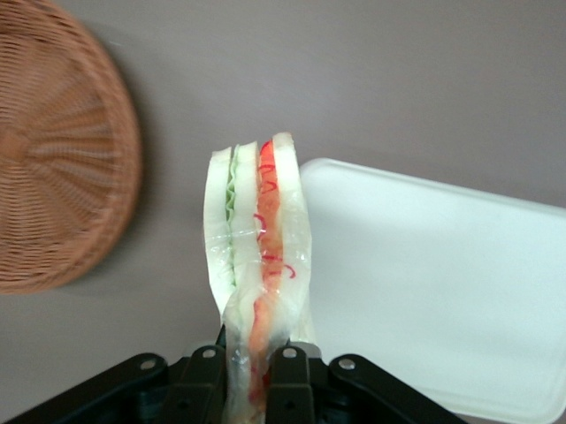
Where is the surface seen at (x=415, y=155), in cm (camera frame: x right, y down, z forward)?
(13.9, -6.6, 36.6)

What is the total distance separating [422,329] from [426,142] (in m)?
0.217

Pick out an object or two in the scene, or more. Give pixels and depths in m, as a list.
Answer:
- cream tray (442, 282): 0.392 m
- reddish-brown woven basket (63, 169): 0.359 m
- sandwich (259, 256): 0.153 m

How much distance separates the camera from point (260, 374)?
4.85 inches

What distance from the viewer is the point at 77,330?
0.413 m

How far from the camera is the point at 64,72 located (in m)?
0.339

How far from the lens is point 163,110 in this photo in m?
0.359

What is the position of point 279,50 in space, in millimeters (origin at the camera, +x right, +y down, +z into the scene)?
(-7, -169, 348)

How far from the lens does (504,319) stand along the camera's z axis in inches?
15.74

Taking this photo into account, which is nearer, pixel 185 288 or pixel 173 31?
pixel 173 31

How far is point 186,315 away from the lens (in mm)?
407

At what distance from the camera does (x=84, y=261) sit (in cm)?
33.6

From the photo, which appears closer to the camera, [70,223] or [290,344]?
[290,344]

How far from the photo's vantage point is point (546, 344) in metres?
0.405

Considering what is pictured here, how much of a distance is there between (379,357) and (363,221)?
17.0cm

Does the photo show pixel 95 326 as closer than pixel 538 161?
No

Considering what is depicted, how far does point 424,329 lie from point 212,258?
0.334 meters

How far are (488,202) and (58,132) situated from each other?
462 mm
